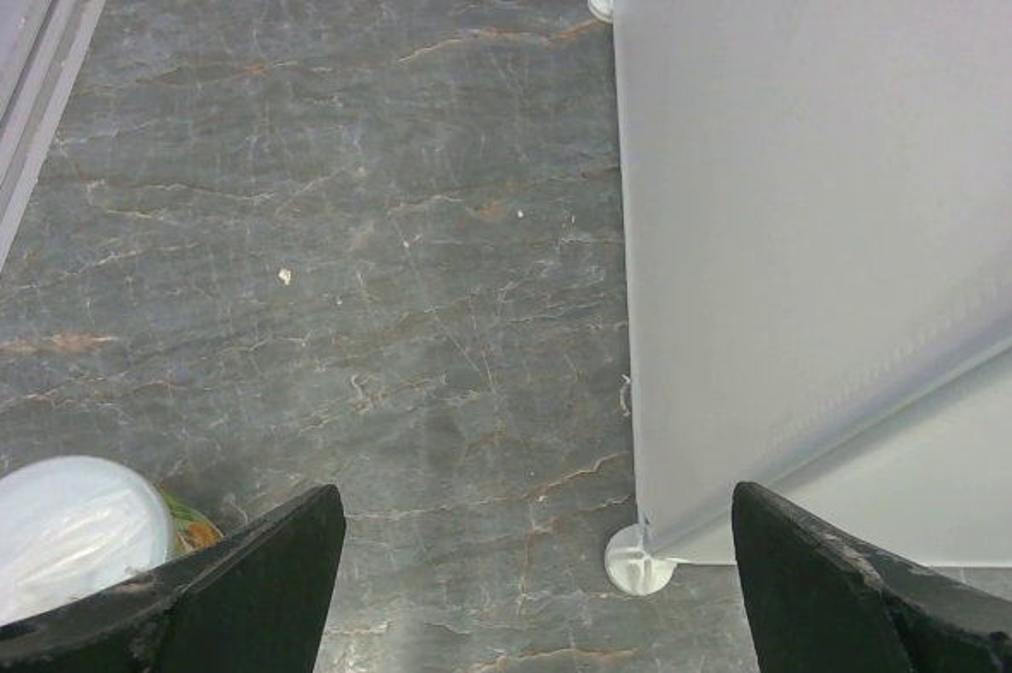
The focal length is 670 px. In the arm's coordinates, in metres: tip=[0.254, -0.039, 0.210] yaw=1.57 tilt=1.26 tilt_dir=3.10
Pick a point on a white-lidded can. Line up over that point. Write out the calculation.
White-lidded can: pixel (71, 533)
Spot straight below the gripper: (492, 598)
Error right in the picture: about -0.158 m
Error up in the picture: about 0.013 m
Picture right, in the arm's axes = (cos(yaw), sin(yaw)) = (cos(1.57), sin(1.57)) = (0.001, 1.000)
Picture up, in the arm's axes = (-sin(yaw), cos(yaw)) = (-1.000, 0.001)
Move = error right * picture right + error up * picture up = -0.158 * (0.001, 1.000) + 0.013 * (-1.000, 0.001) = (-0.013, -0.158) m
Goal = tip + move = (0.254, -0.039) + (-0.013, -0.158) = (0.241, -0.197) m
Length of the move = sqrt((-0.013)^2 + (-0.158)^2) = 0.159 m
Lined up already (within 0.02 m)? 0.159 >= 0.02, so no
